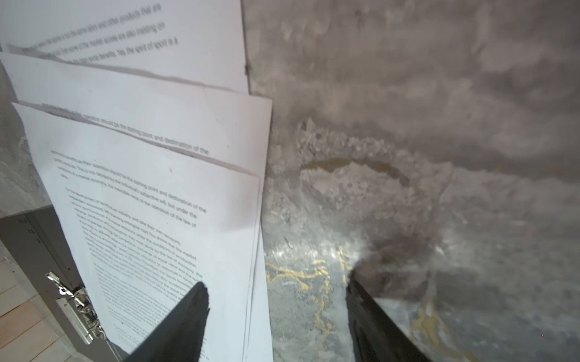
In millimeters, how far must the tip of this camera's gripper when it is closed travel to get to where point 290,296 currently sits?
27

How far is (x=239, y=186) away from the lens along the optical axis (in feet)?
0.34

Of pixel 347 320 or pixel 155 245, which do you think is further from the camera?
pixel 155 245

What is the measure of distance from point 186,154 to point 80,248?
0.707ft

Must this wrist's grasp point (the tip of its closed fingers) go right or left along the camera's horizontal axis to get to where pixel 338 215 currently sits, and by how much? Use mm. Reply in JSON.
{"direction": "right", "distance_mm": 27}

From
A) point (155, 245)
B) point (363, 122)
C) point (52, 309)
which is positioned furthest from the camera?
point (52, 309)

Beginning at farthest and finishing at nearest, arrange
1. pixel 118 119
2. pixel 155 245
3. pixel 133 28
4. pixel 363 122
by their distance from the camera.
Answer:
pixel 155 245 > pixel 118 119 > pixel 133 28 > pixel 363 122

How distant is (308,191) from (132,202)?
13.4 cm

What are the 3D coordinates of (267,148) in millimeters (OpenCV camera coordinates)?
(-5, -12, 90)

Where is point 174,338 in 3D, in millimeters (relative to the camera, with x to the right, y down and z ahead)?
(-32, 47, 64)

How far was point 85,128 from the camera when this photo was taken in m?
0.14

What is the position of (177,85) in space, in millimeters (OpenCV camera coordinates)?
(-48, -41, 98)

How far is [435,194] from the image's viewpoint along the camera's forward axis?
7.0cm

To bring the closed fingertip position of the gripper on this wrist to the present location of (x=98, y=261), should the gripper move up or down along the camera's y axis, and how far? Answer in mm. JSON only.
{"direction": "down", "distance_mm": 32}

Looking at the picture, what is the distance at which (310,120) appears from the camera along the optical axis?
79 millimetres

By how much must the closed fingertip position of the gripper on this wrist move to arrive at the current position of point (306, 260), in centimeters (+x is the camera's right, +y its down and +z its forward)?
(1.6, -1.1, 0.8)

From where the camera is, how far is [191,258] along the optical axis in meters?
0.14

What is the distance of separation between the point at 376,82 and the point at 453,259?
0.07m

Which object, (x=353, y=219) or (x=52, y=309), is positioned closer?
(x=353, y=219)

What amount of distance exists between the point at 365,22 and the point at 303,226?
0.250 ft

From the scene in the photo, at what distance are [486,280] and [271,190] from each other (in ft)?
0.28

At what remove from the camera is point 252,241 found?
0.11m

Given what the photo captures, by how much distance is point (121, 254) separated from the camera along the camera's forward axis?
0.600ft

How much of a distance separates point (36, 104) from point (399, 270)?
10.46 inches

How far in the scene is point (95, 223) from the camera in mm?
184

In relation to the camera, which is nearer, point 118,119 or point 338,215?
point 338,215

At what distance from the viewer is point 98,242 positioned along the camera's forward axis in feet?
0.65
